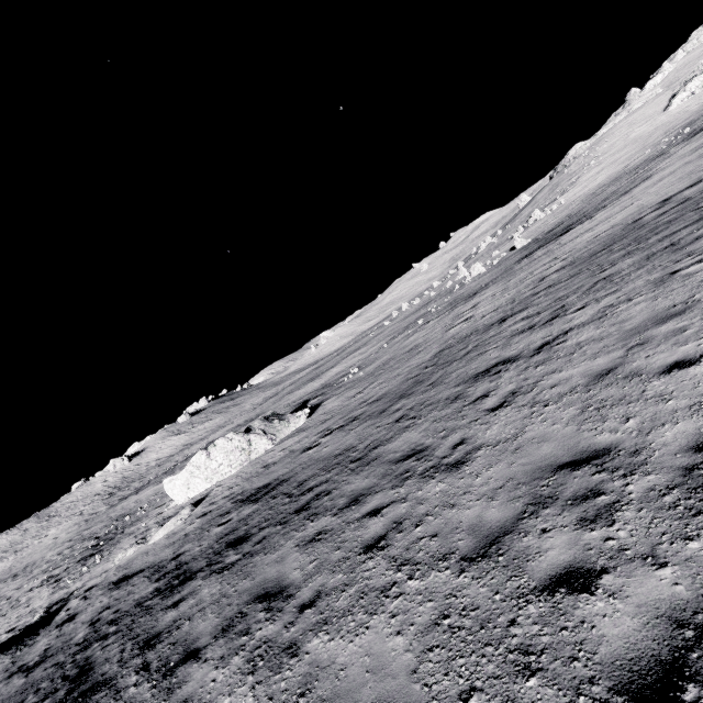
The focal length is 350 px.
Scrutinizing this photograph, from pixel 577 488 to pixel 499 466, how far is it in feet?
5.00

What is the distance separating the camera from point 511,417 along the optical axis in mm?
7242

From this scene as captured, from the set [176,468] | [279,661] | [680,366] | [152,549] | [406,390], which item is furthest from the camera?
[176,468]

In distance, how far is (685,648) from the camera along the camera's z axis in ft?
8.41

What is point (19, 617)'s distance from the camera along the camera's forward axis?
18469 mm

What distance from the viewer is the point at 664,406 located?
4.93 m

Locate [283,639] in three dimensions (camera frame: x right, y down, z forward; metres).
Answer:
(-1.00, 4.25, 5.18)

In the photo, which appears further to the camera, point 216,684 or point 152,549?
point 152,549

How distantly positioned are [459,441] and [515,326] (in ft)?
22.4

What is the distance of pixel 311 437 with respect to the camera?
57.7ft

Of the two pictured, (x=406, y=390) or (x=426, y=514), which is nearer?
(x=426, y=514)

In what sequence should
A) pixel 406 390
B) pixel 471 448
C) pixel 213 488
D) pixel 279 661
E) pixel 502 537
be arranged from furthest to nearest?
pixel 213 488 → pixel 406 390 → pixel 471 448 → pixel 279 661 → pixel 502 537

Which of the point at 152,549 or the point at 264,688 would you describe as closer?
the point at 264,688

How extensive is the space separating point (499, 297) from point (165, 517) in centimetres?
2293

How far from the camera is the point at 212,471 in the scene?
20781 millimetres

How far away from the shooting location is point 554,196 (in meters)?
60.2

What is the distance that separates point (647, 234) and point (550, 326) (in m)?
6.49

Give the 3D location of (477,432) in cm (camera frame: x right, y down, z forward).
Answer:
(271, 174, 758)

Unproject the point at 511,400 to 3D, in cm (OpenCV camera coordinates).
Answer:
(361, 111, 795)

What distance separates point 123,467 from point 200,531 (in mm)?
73514

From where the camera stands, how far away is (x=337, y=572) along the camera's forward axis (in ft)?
19.4

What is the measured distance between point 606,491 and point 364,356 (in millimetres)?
34167

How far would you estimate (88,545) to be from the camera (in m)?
28.3
